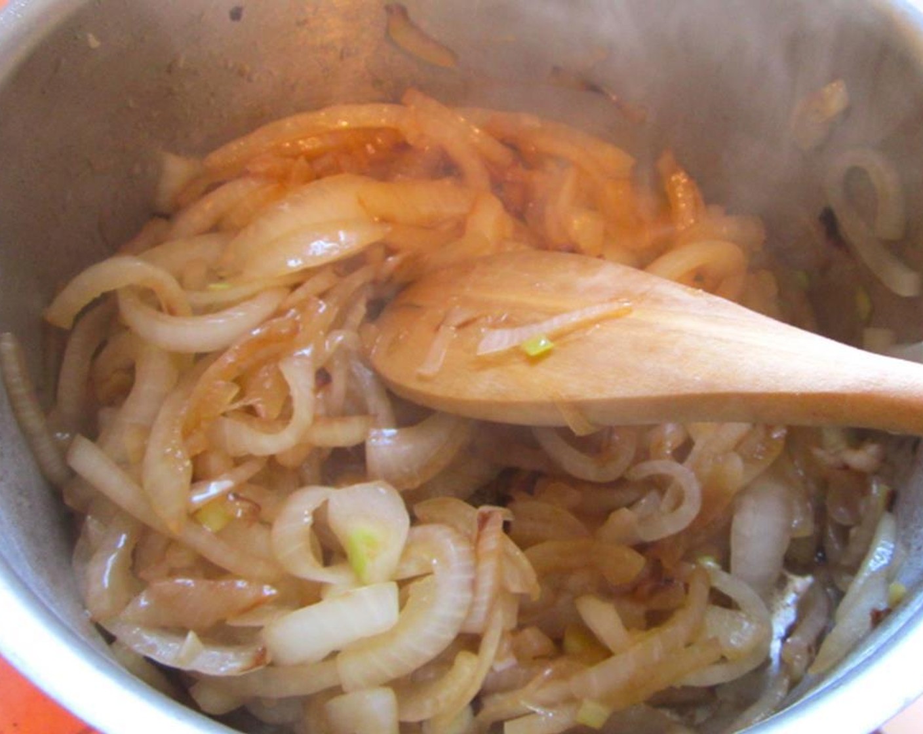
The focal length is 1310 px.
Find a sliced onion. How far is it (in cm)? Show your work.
Pixel: (143, 512)
Edge pixels: (67, 453), (271, 580)
Span in the image = √((271 - 67)² + (580 - 453)²) = 240 px
Physical span ≈ 5.0 cm
Depth = focal length × physical span / span in the image = 1310 × 5.0 / 240 = 27.3 cm
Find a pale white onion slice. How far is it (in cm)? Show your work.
Pixel: (418, 614)
Edge pixels: (357, 690), (466, 540)
Span in the image = √((466 - 357)² + (690 - 540)²) = 185 px
Physical span ≈ 3.8 cm
Depth = focal length × physical span / span in the image = 1310 × 3.8 / 185 = 26.9 cm
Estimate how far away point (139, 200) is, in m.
0.323
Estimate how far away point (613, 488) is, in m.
0.307
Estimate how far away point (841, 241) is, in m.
0.316
